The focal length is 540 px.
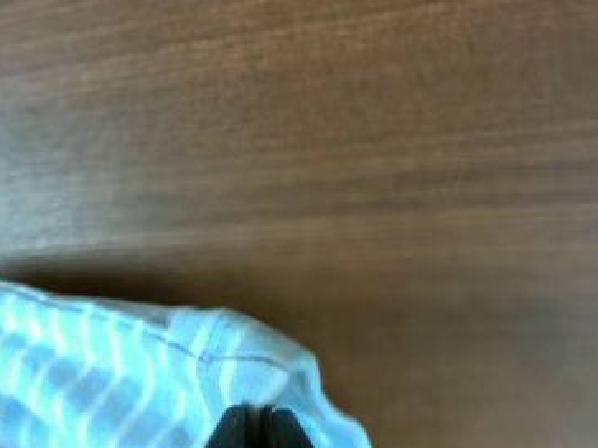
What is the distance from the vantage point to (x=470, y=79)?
0.183 meters

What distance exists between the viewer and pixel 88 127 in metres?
0.197

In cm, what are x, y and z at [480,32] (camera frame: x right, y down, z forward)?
(6.0, -6.4, 18.3)

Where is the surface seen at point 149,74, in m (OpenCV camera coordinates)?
(-0.055, -0.055, 0.194)

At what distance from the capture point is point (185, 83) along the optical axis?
0.634 feet

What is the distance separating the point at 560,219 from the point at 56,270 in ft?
0.597

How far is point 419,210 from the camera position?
0.611 feet

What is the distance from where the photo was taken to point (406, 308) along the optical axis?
0.188 metres

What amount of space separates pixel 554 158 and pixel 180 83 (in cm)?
13.1

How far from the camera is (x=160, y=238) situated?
0.196m

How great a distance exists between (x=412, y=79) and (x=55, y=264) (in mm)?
148

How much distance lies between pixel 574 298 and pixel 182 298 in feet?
0.445

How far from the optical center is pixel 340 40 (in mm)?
187

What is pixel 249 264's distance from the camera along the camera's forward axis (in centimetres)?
19.3

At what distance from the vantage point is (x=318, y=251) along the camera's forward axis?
0.190m

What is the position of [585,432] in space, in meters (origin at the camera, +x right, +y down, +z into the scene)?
(0.096, 0.070, 0.183)

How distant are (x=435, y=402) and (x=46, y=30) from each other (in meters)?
0.197

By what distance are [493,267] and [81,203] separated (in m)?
0.151
